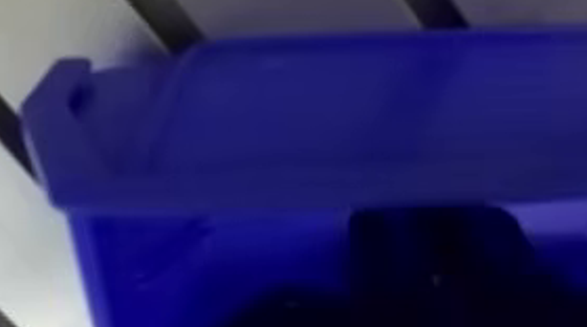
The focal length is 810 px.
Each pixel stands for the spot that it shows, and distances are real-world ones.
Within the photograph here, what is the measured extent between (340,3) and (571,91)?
0.191ft

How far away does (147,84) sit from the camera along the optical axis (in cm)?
15.6

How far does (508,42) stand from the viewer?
165mm

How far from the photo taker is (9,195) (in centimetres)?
20.1

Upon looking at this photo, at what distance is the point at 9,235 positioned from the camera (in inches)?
8.16

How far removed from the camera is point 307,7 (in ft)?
0.58

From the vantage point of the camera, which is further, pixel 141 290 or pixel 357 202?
pixel 141 290

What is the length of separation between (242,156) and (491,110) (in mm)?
44

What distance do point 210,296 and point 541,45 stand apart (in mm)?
105

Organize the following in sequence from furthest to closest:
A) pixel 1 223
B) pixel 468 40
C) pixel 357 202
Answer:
pixel 1 223, pixel 468 40, pixel 357 202

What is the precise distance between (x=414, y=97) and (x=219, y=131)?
1.38 inches

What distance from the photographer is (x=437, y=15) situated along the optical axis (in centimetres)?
17.9

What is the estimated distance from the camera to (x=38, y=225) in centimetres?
20.5

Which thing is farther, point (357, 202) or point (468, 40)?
point (468, 40)

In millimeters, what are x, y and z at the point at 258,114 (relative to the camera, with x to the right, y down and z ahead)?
(-6, -8, 138)

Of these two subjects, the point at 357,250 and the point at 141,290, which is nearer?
the point at 357,250

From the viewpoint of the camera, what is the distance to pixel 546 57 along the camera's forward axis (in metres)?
0.16

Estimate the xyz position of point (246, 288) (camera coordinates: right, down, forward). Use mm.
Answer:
(-12, 33, 209)

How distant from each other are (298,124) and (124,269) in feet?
0.20

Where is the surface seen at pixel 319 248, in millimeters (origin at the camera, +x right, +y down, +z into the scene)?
(7, 22, 204)

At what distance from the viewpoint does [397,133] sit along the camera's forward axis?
12.9 cm

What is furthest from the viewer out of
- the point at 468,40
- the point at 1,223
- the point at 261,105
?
the point at 1,223

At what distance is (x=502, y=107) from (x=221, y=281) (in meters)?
0.10
